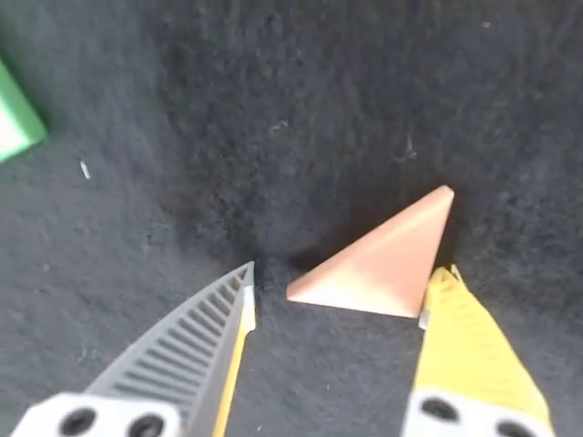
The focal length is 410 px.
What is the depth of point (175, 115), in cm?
10.0
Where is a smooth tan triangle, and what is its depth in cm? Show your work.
Pixel: (379, 275)
Edges: (364, 236), (417, 316)
Apparent size = sqrt((417 - 364)**2 + (316 - 236)**2) = 96 px
True size ~ 2.7 cm
Distance from the camera = focal length * true size / apparent size = 410 * 2.7 / 96 = 11.5 cm
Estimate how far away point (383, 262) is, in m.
0.107
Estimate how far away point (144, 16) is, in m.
0.092
